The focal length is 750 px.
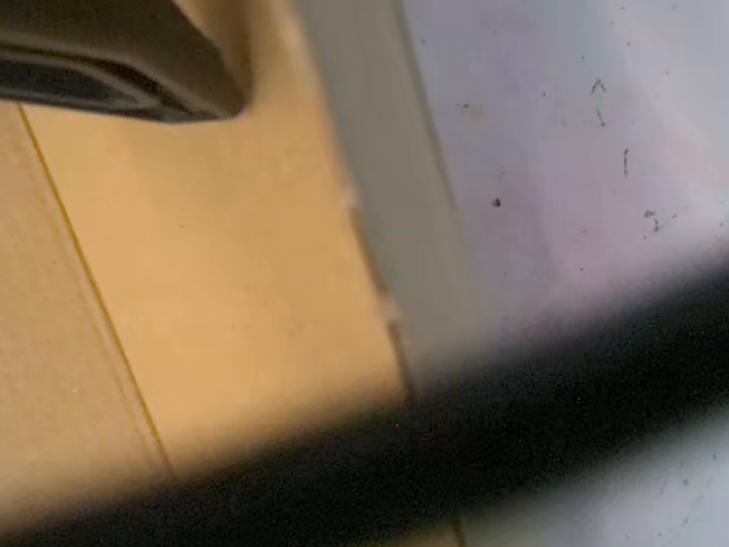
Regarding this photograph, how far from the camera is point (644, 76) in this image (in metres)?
0.294

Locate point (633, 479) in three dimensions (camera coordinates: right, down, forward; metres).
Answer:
(0.108, 0.077, 0.292)

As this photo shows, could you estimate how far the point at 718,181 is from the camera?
30.4cm

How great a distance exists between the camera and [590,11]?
28.7 cm

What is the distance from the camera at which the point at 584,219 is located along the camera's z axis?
0.287 metres

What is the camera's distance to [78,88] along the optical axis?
81 mm

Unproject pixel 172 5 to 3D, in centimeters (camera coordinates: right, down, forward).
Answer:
(-1.8, -2.5, 7.9)

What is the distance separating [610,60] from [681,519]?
17.8 cm

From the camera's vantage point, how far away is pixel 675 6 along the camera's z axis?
299 mm

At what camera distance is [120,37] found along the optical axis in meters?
0.071

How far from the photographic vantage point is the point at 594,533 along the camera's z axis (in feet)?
0.945

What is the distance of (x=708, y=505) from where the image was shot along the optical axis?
30.2cm

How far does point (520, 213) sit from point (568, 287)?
0.033m

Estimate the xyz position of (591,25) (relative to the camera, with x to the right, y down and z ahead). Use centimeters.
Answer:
(9.2, -9.4, 28.7)
